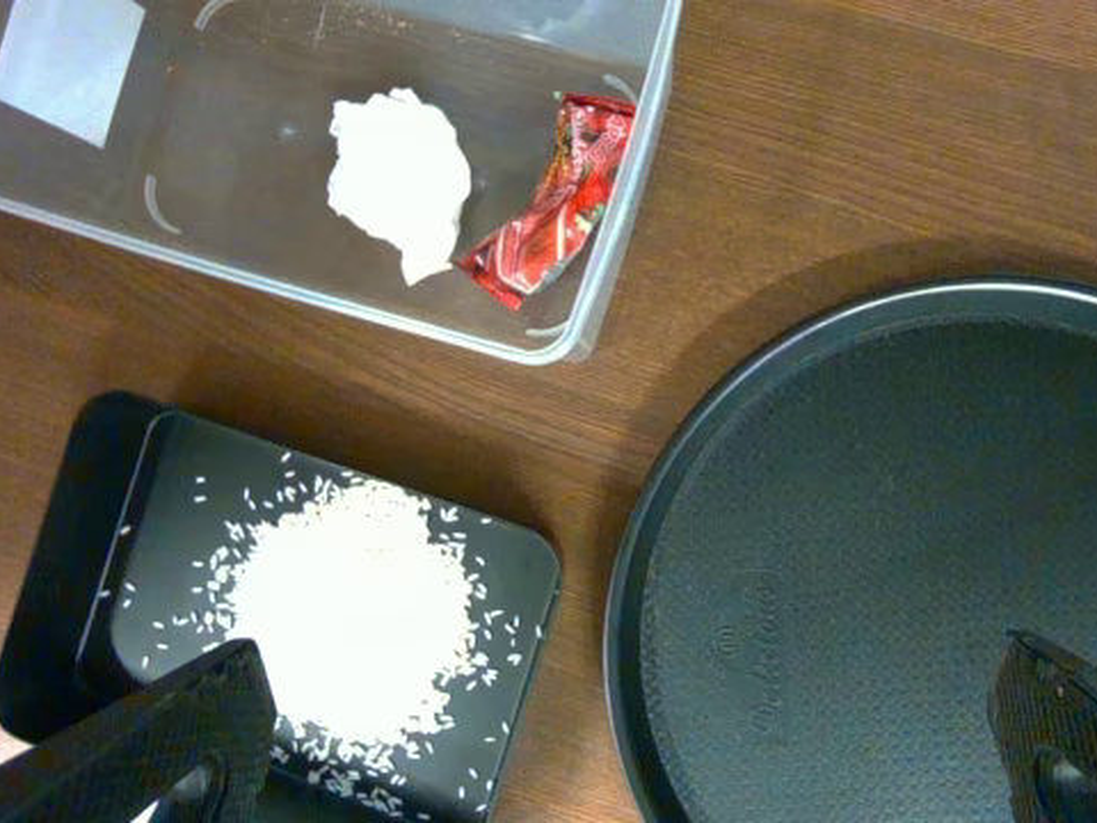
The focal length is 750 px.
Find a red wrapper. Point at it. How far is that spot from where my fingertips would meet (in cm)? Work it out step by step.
Where the fingertips would meet: pixel (631, 676), depth ≈ 9.5 cm
Red wrapper: pixel (526, 252), depth ≈ 37.5 cm
Forward = object depth − fingertip depth = 37.5 − 9.5 = 28.0 cm
Right of the fingertips ≈ -5.6 cm
Down from the fingertips ≈ -11.5 cm
Total distance = √(forward² + right² + down²) = √(28.0² + (-5.6)² + (-11.5)²) = 30.8 cm
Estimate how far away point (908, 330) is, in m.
0.376
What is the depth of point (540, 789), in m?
0.386
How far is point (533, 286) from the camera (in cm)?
37.6
